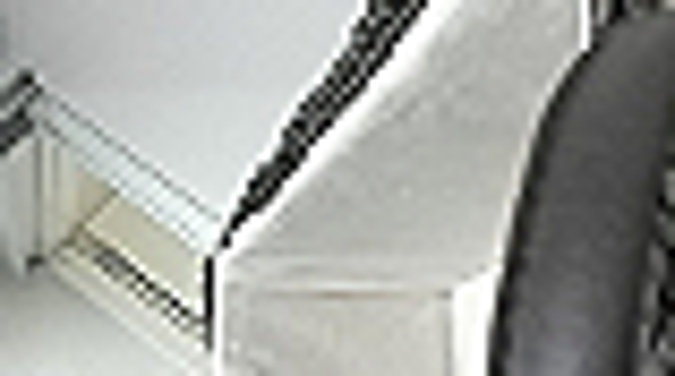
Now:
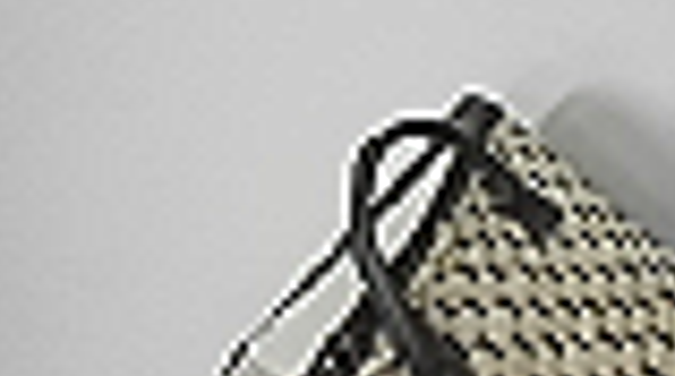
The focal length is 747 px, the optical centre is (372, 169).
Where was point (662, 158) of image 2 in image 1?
out of view
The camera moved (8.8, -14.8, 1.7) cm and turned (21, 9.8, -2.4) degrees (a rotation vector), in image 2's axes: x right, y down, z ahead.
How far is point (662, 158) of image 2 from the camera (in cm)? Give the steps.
Same point in image 1: out of view, so can't triangulate
Estimated depth ≈ 49.3 cm
